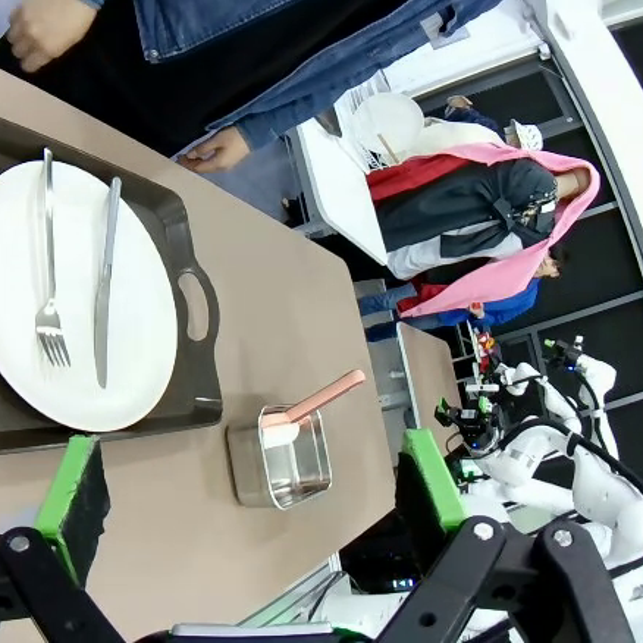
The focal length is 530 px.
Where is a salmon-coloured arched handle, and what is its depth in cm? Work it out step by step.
Pixel: (351, 379)
Edge pixels: (262, 428), (364, 376)
Apparent span = sqrt((364 - 262)^2 + (428 - 376)^2) = 114 px
Physical span: about 13.7 cm
Distance from the camera = focal length * physical span / apparent span = 530 * 13.7 / 114 = 63.7 cm
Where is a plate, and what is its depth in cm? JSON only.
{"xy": [5, 242], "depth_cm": 41.5}
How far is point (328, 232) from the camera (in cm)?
150.5
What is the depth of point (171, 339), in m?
0.561
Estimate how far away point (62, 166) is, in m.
0.485
